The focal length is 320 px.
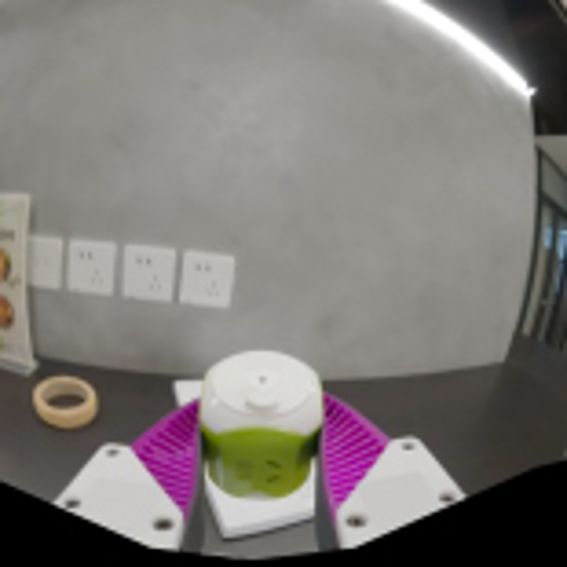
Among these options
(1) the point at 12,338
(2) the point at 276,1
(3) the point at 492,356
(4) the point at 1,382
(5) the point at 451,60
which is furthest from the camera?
(3) the point at 492,356

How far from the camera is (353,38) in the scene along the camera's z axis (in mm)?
515

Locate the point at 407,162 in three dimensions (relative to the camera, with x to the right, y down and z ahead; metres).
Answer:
(0.266, -0.248, 0.602)

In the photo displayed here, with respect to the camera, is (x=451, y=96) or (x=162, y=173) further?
(x=451, y=96)

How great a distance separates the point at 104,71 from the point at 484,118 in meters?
0.908

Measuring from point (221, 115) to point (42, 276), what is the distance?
0.431m

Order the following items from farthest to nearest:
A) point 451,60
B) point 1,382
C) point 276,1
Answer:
1. point 451,60
2. point 276,1
3. point 1,382

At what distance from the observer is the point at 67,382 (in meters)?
0.407

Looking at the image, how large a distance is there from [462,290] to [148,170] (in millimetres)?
747

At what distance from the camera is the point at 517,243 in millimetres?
760

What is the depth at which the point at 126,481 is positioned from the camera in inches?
2.85

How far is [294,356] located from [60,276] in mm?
465

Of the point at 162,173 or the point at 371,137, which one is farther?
the point at 371,137

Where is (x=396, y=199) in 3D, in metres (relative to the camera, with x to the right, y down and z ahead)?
(0.234, -0.168, 0.610)

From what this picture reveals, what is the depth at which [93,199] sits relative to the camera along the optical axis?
1.496ft

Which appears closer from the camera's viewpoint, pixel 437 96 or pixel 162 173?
pixel 162 173

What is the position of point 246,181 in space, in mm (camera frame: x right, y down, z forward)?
(-60, -174, 523)

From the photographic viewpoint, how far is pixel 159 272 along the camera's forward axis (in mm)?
512

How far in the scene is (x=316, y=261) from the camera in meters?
0.587

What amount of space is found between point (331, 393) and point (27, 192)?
687 millimetres

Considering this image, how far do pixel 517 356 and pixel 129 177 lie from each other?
125.6 cm

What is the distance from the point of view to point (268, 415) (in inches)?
4.17

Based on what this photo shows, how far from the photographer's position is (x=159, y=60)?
0.431 meters
